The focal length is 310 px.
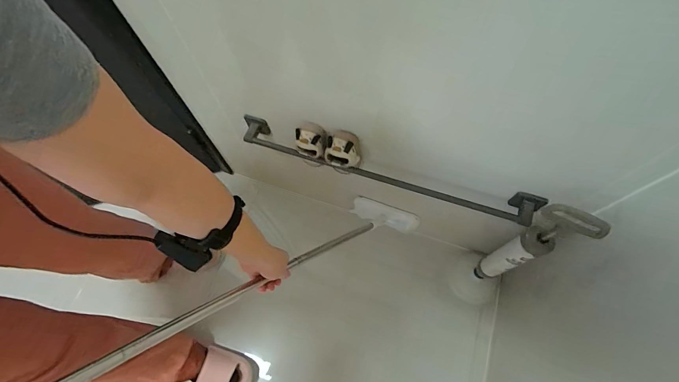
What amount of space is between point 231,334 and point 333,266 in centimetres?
40.9

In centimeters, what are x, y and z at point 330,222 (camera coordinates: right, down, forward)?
(-3.4, 11.6, 113.7)

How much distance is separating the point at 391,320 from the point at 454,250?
326mm

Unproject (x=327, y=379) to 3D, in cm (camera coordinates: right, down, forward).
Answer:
(-3.7, 59.0, 97.4)

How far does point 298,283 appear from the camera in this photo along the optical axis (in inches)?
44.79

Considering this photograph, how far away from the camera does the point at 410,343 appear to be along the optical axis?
3.363ft

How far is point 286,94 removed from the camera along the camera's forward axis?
65.3 cm

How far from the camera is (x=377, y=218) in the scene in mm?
965

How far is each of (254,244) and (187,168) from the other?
189 millimetres

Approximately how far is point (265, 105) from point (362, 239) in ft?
2.21

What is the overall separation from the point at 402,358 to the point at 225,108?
3.013ft

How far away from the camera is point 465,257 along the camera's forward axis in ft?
3.50

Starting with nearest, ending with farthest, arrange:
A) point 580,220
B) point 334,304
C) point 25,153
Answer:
point 25,153 → point 580,220 → point 334,304

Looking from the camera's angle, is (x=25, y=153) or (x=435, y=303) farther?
(x=435, y=303)

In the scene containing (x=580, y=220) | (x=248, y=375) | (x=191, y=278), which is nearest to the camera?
(x=580, y=220)

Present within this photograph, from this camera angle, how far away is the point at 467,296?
1027 mm

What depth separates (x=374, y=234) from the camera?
1182mm

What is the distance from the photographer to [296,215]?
115.5 cm

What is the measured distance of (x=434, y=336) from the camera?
3.347 feet

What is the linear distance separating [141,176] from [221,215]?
103mm

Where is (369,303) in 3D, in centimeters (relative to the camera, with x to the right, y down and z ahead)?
(10.7, 40.4, 111.4)

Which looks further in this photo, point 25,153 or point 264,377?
point 264,377
